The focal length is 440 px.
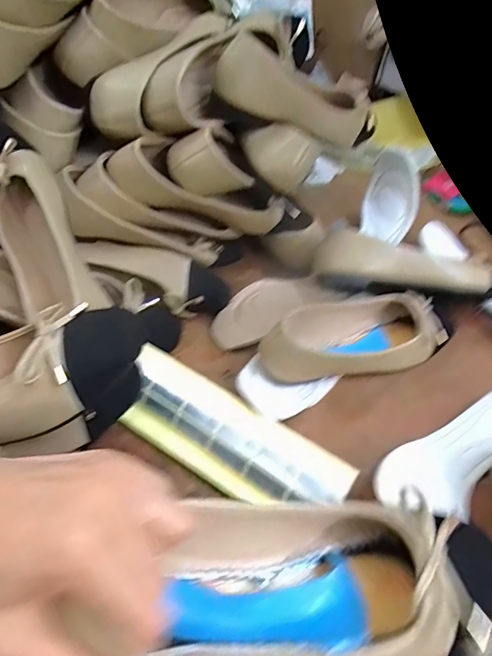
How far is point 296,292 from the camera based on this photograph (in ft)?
1.714

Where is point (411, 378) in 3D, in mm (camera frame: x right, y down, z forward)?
(182, 56, 484)

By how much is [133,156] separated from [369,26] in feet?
1.733

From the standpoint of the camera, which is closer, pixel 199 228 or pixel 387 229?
pixel 199 228

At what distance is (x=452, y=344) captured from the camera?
513 mm

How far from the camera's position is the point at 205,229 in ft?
1.723

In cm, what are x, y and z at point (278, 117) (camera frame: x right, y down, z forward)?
(3.5, -22.4, 46.8)

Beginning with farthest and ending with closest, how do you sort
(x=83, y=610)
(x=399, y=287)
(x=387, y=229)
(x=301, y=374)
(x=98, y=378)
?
(x=387, y=229) > (x=399, y=287) > (x=301, y=374) > (x=98, y=378) > (x=83, y=610)

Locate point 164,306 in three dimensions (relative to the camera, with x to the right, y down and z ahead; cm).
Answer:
(-9.2, -2.5, 49.8)

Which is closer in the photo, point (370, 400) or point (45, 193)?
point (45, 193)

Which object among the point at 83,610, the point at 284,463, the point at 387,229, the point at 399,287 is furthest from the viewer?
the point at 387,229

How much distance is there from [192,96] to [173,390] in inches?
12.13

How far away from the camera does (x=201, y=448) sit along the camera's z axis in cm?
41.3

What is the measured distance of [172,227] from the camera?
0.508 m

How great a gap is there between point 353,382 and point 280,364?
96mm

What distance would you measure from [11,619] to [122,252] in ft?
1.264

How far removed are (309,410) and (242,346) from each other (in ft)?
0.337

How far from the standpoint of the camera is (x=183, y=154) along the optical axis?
42.2cm

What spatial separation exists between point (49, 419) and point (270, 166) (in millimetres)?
318

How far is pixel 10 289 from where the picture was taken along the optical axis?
1.584ft

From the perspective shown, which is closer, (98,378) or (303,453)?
(98,378)

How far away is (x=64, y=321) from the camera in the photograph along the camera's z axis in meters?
0.321

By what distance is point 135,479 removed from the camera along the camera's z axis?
0.669 ft
